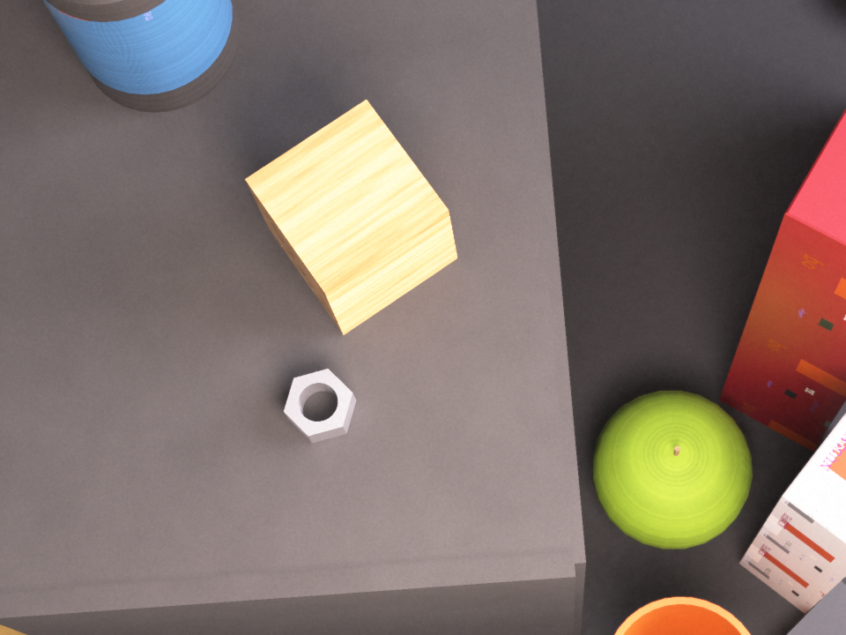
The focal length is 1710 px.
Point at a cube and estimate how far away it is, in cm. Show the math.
Pixel: (354, 216)
Endpoints: (305, 139), (407, 291)
Size in pixels = sqrt((407 - 305)**2 + (291 - 139)**2) = 183 px
True size ~ 6.0 cm
Depth = focal length * true size / size in pixels = 1710 * 6.0 / 183 = 56.1 cm
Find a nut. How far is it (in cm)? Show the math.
Pixel: (313, 386)
Endpoints: (293, 379), (346, 432)
Size in pixels = sqrt((346 - 293)**2 + (432 - 379)**2) = 75 px
True size ~ 2.4 cm
Depth = focal length * true size / size in pixels = 1710 * 2.4 / 75 = 54.7 cm
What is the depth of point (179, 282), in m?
0.556
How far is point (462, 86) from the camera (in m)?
0.569
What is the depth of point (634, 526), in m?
0.800
